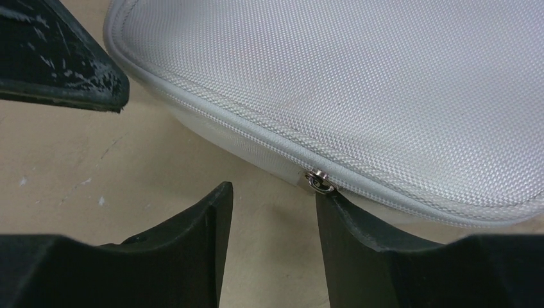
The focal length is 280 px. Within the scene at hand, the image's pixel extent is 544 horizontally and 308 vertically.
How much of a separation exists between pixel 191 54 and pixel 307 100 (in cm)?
6.3

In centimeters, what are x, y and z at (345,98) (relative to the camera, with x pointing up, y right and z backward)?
(2.7, 3.1, -12.5)

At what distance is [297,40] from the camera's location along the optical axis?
13.8cm

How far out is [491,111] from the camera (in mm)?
120

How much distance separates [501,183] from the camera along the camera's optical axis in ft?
0.354

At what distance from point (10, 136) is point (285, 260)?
0.822 ft

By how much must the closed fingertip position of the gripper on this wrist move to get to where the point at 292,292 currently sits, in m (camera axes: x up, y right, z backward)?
(-0.075, 0.012, -0.038)

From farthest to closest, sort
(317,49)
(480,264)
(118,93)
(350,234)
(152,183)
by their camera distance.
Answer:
(152,183) > (317,49) > (118,93) > (350,234) > (480,264)

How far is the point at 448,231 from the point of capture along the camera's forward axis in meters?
0.189

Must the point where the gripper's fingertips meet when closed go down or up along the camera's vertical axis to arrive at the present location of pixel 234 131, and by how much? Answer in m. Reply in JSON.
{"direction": "up", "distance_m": 0.027}

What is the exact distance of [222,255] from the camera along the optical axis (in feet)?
0.399

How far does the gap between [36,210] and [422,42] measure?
0.288m

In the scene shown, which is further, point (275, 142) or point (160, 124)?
point (160, 124)

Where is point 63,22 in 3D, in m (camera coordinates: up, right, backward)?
(0.047, -0.074, -0.095)

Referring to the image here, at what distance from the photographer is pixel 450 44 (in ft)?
0.441

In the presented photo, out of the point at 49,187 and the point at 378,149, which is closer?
the point at 378,149

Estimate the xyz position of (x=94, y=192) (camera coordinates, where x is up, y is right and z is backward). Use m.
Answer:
(-0.026, -0.142, -0.215)

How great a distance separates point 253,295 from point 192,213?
0.117m

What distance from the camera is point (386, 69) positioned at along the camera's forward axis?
13.0cm

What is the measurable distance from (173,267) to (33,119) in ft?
0.845

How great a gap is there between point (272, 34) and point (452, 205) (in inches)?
4.42

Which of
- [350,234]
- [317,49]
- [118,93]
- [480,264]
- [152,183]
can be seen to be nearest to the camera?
[480,264]

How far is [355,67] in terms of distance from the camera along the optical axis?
131 mm

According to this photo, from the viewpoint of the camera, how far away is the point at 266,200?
20.3 centimetres

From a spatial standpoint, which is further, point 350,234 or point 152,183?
point 152,183

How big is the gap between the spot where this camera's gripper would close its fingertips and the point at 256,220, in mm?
60

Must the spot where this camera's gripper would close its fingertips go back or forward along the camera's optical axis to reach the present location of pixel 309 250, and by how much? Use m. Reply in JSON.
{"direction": "forward", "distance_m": 0.043}
